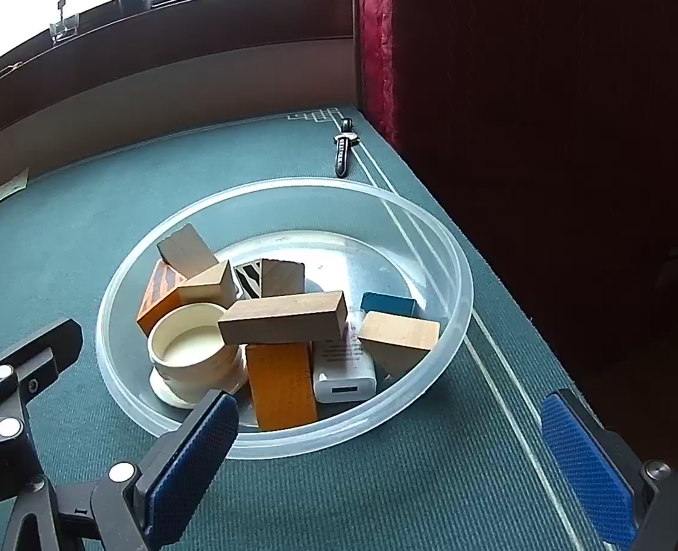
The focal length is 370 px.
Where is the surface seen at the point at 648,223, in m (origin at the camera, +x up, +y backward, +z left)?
(0.126, -0.616, -0.687)

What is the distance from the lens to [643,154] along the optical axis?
0.511 meters

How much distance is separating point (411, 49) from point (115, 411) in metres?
0.460

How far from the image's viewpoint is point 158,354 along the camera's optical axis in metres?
0.188

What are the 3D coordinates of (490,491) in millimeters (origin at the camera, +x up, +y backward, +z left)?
(-99, -138, -66)

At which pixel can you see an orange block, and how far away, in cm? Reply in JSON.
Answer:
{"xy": [280, 385], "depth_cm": 17.1}

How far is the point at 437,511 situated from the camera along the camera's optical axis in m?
0.135

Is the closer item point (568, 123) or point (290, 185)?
point (290, 185)

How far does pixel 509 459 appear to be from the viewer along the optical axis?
0.488 feet

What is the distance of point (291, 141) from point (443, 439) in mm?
422

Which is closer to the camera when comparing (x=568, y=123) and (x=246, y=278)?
(x=246, y=278)

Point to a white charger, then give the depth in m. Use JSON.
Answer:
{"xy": [343, 364], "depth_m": 0.174}

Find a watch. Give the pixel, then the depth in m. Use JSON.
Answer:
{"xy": [343, 153], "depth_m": 0.399}

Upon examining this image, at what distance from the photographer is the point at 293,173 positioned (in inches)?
15.66

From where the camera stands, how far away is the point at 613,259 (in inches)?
25.62

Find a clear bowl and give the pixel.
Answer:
[439, 246]

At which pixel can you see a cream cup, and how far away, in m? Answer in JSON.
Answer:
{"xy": [194, 346], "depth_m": 0.200}

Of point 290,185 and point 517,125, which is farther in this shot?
point 517,125

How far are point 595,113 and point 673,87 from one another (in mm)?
260

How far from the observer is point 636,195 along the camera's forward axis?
56.4 cm

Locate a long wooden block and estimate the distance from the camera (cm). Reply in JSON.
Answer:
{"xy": [285, 319], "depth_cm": 16.8}

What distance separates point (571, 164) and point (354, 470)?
1.887 ft

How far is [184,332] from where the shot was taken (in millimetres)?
206
